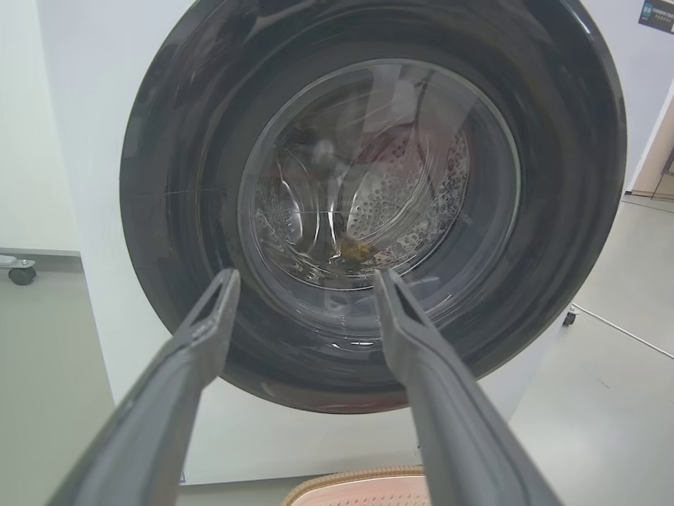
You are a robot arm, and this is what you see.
measured depth of pixel (199,55) = 10.5 in
camera range to pixel (481,319) = 17.5 in
d_depth(pixel (423,264), pixel (556,102)) = 5.0 in
pixel (511,187)/pixel (597,99) farther from lens = Pixel (511,187)
